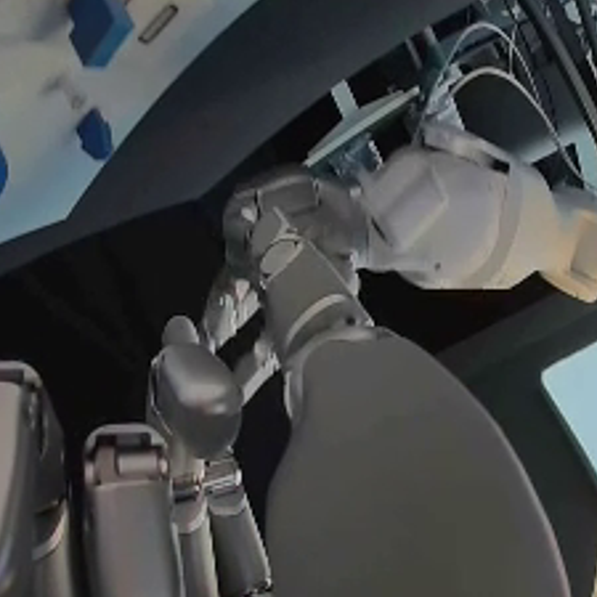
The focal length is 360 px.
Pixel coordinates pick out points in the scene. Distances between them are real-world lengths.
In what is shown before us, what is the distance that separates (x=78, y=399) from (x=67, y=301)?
0.659ft

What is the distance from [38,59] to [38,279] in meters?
0.748

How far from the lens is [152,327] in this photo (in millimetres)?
976

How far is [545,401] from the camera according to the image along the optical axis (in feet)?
6.281

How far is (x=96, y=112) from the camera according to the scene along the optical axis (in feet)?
0.658

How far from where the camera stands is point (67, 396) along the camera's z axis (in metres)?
0.664

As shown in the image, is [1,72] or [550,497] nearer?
[1,72]

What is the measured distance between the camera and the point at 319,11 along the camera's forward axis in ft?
0.962

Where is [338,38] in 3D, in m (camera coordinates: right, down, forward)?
(0.047, -0.242, 0.383)

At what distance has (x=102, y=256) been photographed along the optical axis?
0.907 m

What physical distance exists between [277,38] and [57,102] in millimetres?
198

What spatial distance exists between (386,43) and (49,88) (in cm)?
49.5

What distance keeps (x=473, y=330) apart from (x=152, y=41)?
10.755 feet

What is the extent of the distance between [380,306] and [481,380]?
1048mm

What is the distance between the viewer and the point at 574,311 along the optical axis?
2.272 metres

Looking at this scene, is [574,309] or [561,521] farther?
[574,309]

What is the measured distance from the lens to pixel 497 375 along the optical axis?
2407 mm

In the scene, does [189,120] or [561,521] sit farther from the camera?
[561,521]

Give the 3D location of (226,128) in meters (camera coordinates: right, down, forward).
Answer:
(-0.091, -0.181, 0.455)

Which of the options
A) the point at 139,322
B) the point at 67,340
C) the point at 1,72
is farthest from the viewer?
the point at 139,322

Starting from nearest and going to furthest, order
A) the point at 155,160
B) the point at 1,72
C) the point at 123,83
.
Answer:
the point at 1,72 < the point at 123,83 < the point at 155,160

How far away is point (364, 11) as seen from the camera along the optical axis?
351 mm

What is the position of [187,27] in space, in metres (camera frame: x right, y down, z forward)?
(-0.061, -0.129, 0.187)
